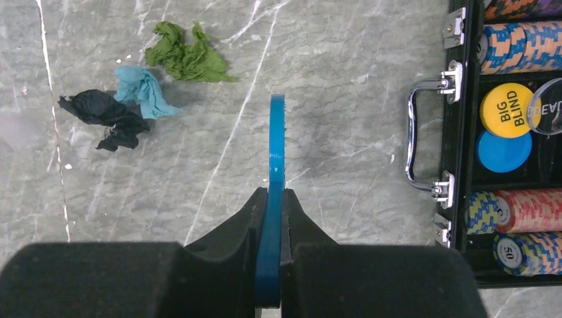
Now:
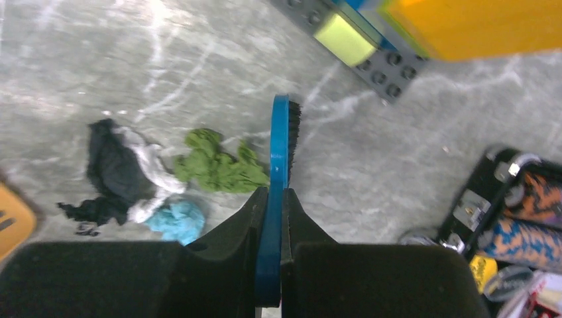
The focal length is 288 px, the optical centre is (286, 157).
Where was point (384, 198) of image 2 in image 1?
[367, 61]
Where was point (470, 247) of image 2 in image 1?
[469, 63]
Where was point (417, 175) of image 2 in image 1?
[391, 27]
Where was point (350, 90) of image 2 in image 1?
out of view
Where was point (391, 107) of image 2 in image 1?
out of view
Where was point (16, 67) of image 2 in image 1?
[58, 48]
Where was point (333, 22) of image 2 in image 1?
out of view
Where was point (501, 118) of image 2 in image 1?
out of view
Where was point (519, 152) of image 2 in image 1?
out of view
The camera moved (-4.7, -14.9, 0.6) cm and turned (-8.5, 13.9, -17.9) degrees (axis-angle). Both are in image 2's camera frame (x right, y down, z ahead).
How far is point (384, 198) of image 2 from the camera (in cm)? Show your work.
Match in image 1: (367, 61)
Lens distortion: small
With the camera's turn undone = (367, 61) rotated by (8.5, -13.9, 17.9) degrees = (330, 37)
Parallax in y = 37 - 198 = -161 px
Pixels from centre = 37 - 157 = -120 px
Depth = (focal length * move down - pixels from centre * move ahead) / parallax = (288 * (-14.9) - (-120) * 0.6) / (-161) = (-4291.2 - (-72)) / (-161) = -4219.2 / (-161) = 26.2 cm
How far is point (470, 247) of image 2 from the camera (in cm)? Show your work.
Match in image 1: (469, 63)
Lens distortion: small
With the camera's turn undone = (469, 63) rotated by (8.5, -13.9, 17.9) degrees = (413, 76)
Parallax in y = 76 - 247 = -171 px
Pixels from centre = 76 - 157 = -81 px
Depth = (focal length * move down - pixels from centre * move ahead) / parallax = (288 * (-14.9) - (-81) * 0.6) / (-171) = (-4291.2 - (-48.6)) / (-171) = -4242.6 / (-171) = 24.8 cm
